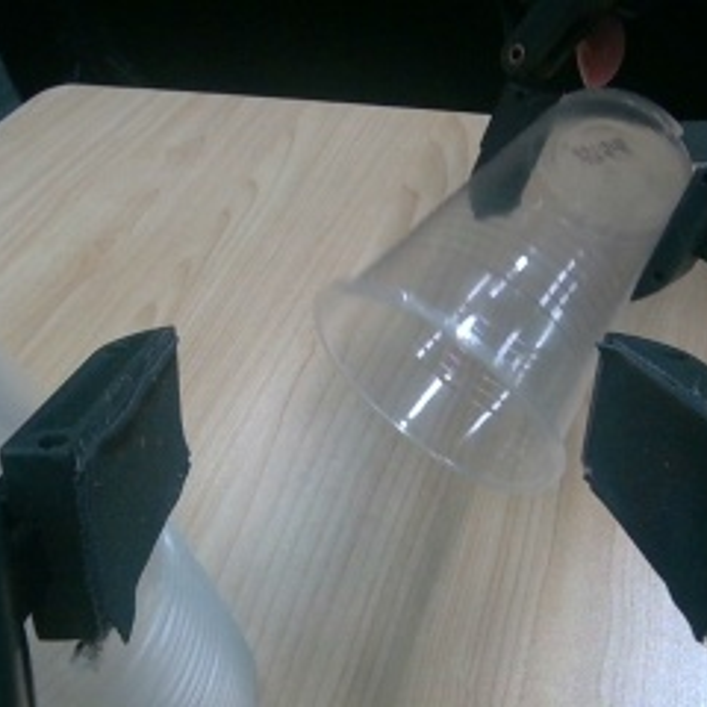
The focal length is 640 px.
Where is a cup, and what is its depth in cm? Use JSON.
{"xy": [463, 328], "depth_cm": 13.3}
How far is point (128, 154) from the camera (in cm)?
45.0
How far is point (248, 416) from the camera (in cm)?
27.8
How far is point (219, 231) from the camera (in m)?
0.374
